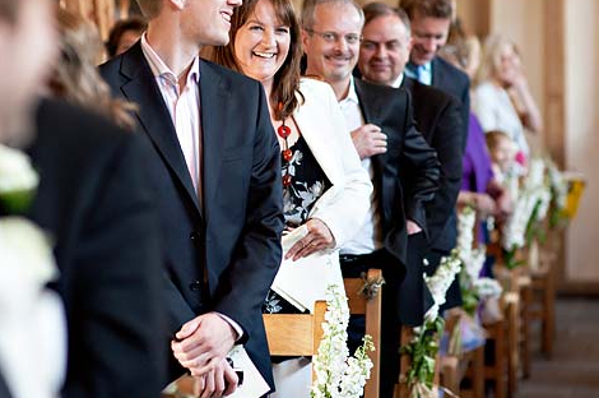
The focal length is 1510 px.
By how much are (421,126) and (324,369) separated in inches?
80.8

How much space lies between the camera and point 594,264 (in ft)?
38.3

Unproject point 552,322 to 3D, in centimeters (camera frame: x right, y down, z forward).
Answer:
(155, 75, 929)

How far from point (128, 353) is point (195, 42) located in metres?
1.71

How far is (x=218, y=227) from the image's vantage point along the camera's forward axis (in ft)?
11.2

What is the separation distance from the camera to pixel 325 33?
4.75 meters

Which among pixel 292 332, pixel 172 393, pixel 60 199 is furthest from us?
pixel 292 332

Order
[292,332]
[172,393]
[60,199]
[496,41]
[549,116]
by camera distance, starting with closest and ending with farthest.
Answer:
[60,199] < [172,393] < [292,332] < [496,41] < [549,116]

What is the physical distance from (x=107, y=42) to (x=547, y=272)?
382cm

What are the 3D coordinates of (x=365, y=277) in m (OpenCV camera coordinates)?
(0.19, 0.22, 4.27)

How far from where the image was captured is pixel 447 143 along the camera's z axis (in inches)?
222

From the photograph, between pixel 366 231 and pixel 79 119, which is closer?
pixel 79 119

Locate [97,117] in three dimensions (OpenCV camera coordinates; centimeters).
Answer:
(-27, -11, 197)

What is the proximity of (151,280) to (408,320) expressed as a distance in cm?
324

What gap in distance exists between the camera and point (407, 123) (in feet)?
16.9

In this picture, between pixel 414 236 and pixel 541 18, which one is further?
pixel 541 18

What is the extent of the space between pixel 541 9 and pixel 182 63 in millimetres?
8472

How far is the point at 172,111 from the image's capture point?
11.4 feet

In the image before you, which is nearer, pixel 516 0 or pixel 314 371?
pixel 314 371

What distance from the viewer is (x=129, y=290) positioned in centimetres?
190

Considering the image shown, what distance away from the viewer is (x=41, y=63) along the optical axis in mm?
1448

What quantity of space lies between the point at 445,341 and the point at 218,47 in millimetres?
2425

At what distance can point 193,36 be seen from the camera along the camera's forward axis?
137 inches
